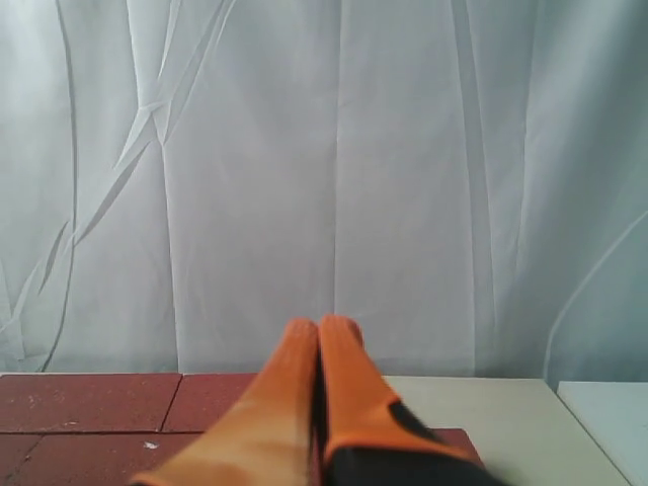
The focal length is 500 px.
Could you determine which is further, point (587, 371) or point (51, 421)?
point (587, 371)

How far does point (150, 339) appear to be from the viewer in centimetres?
78.1

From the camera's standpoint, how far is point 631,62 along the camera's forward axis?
67.5 cm

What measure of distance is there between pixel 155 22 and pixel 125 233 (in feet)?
0.971

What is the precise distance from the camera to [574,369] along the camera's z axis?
80.1cm

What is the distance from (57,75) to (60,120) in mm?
60

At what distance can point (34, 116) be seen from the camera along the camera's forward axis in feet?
2.264

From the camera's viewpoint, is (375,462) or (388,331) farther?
(388,331)

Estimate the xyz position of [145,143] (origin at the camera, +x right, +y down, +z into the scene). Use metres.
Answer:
(-0.246, -0.110, 0.700)

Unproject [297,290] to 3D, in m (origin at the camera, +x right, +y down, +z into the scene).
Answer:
(-0.038, 0.105, 0.765)

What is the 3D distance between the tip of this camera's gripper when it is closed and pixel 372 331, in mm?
686

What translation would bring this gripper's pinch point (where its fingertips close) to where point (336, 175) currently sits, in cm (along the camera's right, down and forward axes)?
(2.2, -9.9, 59.8)

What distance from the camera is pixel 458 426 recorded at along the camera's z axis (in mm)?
670

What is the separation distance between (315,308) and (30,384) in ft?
1.296

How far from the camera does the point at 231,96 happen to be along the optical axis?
0.685m

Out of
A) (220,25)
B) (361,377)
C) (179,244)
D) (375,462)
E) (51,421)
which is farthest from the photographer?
(179,244)

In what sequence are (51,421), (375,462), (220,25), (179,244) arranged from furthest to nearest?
1. (179,244)
2. (220,25)
3. (51,421)
4. (375,462)

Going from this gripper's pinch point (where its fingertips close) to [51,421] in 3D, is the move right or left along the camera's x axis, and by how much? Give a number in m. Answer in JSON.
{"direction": "left", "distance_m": 0.312}

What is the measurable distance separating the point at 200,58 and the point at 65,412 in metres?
0.474

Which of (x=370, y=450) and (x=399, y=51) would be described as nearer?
(x=370, y=450)

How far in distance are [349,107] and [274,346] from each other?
38.5cm

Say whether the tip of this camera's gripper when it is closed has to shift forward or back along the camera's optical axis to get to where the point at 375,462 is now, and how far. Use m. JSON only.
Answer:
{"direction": "back", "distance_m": 0.056}

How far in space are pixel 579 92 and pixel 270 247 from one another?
48.2 cm

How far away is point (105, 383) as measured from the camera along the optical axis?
2.170 feet

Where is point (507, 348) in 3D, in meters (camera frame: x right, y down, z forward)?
(0.294, 0.201, 0.795)

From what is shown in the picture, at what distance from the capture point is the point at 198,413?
23.64 inches

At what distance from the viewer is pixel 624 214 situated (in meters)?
0.734
